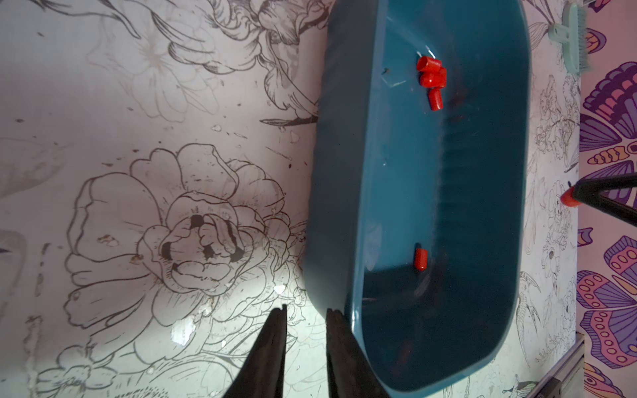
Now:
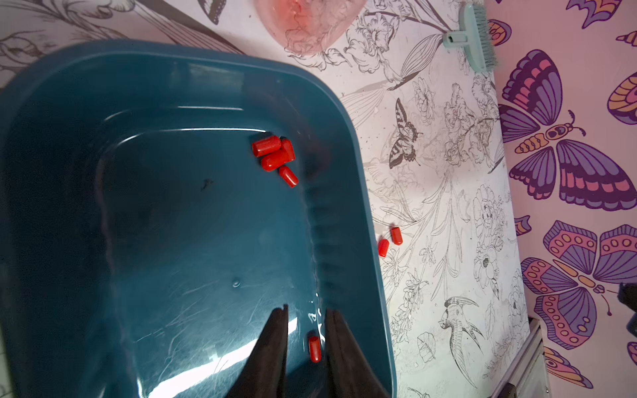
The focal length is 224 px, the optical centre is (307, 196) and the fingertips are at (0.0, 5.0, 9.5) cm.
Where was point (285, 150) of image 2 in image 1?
[442, 75]
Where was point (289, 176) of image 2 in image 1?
[437, 99]
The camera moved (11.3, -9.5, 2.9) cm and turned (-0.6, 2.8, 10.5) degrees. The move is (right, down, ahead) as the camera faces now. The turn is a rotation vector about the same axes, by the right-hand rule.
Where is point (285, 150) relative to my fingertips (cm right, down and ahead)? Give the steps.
Same point in image 1: (442, 75)
Lens distortion: small
With the camera's turn undone = (442, 75) rotated by (0.6, -2.8, -10.5) degrees = (405, 54)
Parallax in x = 405 − 285 = 120 px
Pixels from centre = 405 − 307 = 98 px
Depth = (focal length × move right − pixels from centre × move ahead) / parallax = (224 × 11.3 − 98 × 2.9) / 120 = (2531.2 − 284.2) / 120 = 2247 / 120 = 18.7 cm
Right of the camera ≈ -1.8 cm
Down from the camera ≈ -3.6 cm
Offset = (right, down, depth) − fingertips = (-1.8, -3.6, 18.7) − (0.0, 5.0, 9.5) = (-1.8, -8.6, 9.2) cm
Between the fingers? no
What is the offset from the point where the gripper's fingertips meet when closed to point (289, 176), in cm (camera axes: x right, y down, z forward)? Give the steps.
Same point in image 1: (437, 99)
Lens distortion: small
With the camera's turn undone = (437, 99) rotated by (0.6, -2.8, -10.5) degrees = (404, 78)
Parallax in x = 404 − 289 = 115 px
Pixels from centre = 404 − 307 = 97 px
Depth = (focal length × move right − pixels from centre × move ahead) / parallax = (224 × 11.3 − 97 × 2.9) / 115 = (2531.2 − 281.3) / 115 = 2249.9 / 115 = 19.6 cm
Right of the camera ≈ -1.5 cm
Down from the camera ≈ -1.6 cm
Offset = (right, down, depth) − fingertips = (-1.5, -1.6, 19.6) − (0.0, 5.0, 9.5) = (-1.5, -6.6, 10.1) cm
Between the fingers? no
